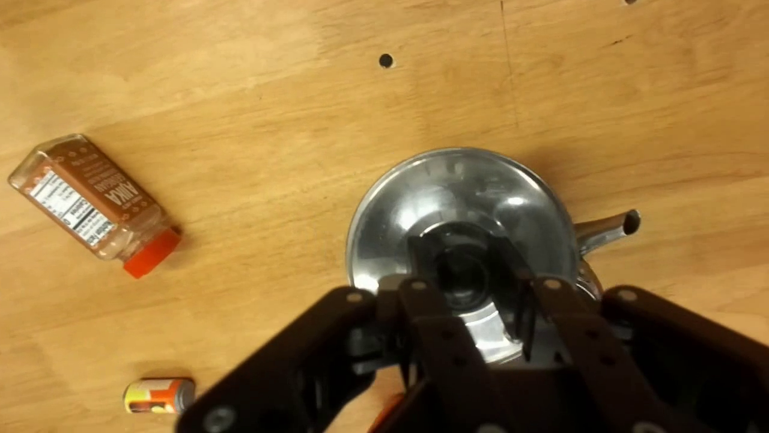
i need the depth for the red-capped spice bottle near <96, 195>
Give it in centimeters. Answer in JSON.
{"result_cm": 30}

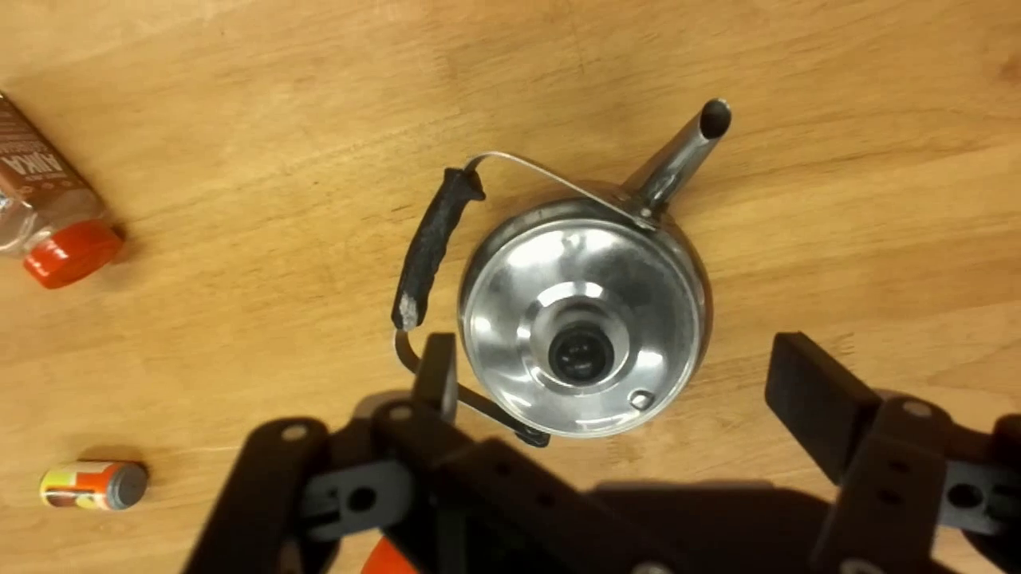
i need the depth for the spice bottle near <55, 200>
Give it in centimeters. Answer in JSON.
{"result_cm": 31}

